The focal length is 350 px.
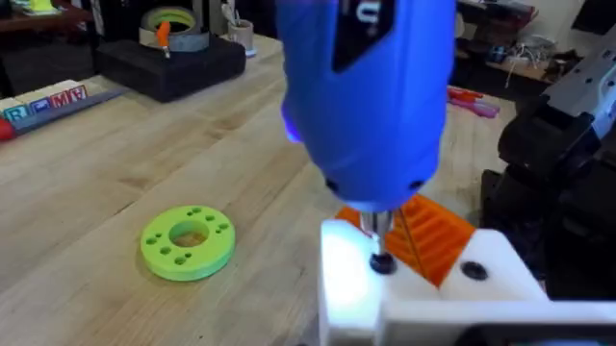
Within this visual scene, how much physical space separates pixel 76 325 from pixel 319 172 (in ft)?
1.065

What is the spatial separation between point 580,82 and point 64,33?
3.774m

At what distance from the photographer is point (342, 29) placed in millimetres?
76

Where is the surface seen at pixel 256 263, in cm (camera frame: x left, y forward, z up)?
(4.9, 35.5, -8.8)

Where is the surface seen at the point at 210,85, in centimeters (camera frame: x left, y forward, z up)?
(18.5, 68.4, 17.9)

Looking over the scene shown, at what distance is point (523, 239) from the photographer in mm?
411

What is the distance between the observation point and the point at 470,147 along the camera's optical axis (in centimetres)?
62.6

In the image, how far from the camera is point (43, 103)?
1.689 ft

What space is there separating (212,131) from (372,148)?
49.7cm

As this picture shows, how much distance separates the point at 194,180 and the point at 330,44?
40.0 cm

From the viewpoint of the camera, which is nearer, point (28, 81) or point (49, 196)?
point (49, 196)

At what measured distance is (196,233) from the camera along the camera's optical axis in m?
0.369

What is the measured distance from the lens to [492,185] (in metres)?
0.504

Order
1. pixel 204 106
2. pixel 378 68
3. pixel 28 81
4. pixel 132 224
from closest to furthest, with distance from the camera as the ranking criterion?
pixel 378 68 → pixel 132 224 → pixel 204 106 → pixel 28 81

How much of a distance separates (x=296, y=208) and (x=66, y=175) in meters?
0.283

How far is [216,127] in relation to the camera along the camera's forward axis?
0.565 m

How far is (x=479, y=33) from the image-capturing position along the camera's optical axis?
1.842 m

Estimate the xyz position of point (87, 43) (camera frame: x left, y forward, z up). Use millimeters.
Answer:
(1912, 3068, 1165)

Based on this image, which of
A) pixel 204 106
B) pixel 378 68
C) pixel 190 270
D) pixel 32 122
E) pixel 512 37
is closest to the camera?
pixel 378 68

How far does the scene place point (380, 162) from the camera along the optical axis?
0.090m

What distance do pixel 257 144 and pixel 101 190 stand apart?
219 millimetres

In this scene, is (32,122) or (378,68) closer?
(378,68)

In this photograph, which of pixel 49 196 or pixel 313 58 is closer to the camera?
pixel 313 58
